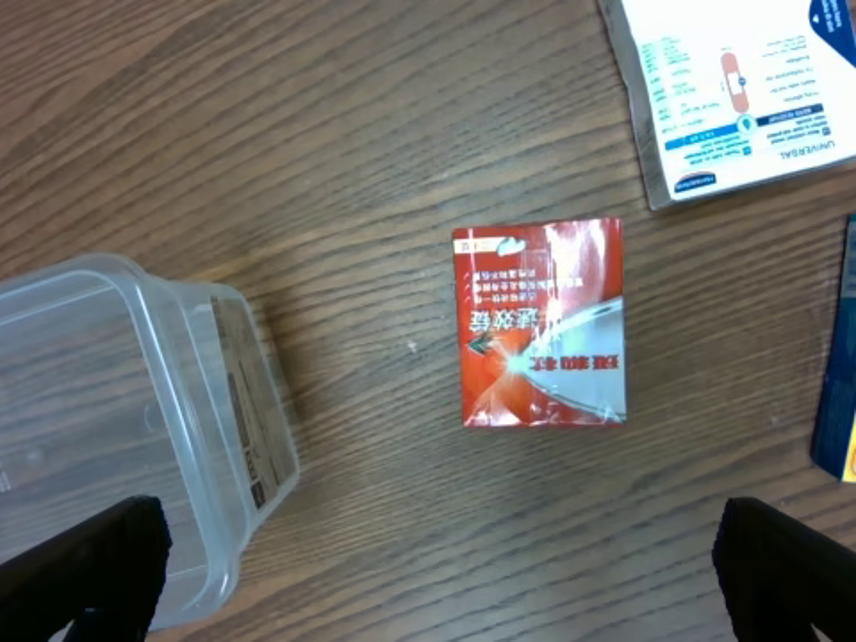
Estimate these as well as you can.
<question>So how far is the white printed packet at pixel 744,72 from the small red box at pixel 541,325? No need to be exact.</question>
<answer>0.12 metres</answer>
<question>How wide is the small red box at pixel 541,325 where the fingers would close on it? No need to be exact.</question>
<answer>0.07 metres</answer>
